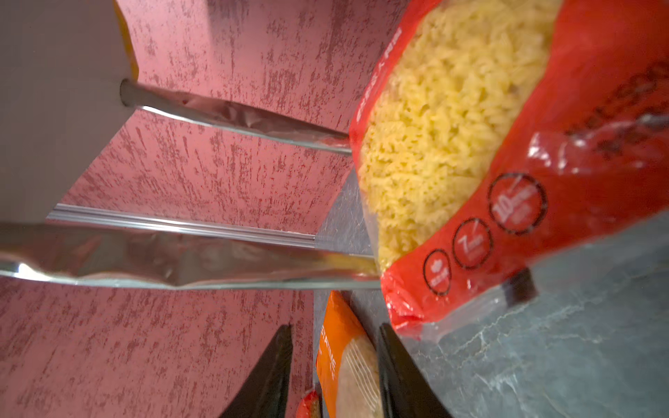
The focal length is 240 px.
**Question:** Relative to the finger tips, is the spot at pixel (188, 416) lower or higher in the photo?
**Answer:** Lower

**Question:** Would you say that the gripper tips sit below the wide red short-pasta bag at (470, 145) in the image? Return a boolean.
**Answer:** True

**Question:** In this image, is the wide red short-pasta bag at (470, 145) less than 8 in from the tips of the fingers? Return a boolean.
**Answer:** True

